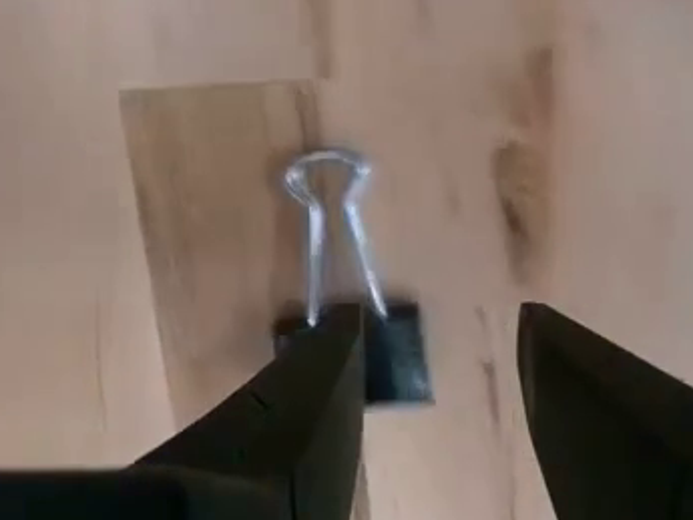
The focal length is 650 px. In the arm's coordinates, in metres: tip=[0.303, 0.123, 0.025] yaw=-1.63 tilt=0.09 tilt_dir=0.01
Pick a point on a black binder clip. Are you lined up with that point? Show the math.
Black binder clip: pixel (390, 318)
Where the gripper would land: (439, 264)
Offset right in the picture ~ -0.010 m
Offset up in the picture ~ -0.013 m
Picture right, in the arm's axes = (cos(yaw), sin(yaw)) = (cos(-1.63), sin(-1.63)) = (-0.059, -0.998)
Picture up, in the arm's axes = (-sin(yaw), cos(yaw)) = (0.998, -0.059)
Move = offset right * picture right + offset up * picture up = -0.010 * (-0.059, -0.998) + (-0.013) * (0.998, -0.059) = (-0.012, 0.011) m
New position = tip + move = (0.303, 0.123) + (-0.012, 0.011) = (0.291, 0.134) m
Distance to move = sqrt((-0.012)**2 + 0.011**2) = 0.016 m
Lined up (within 0.02 m)? 0.016 < 0.02, so yes
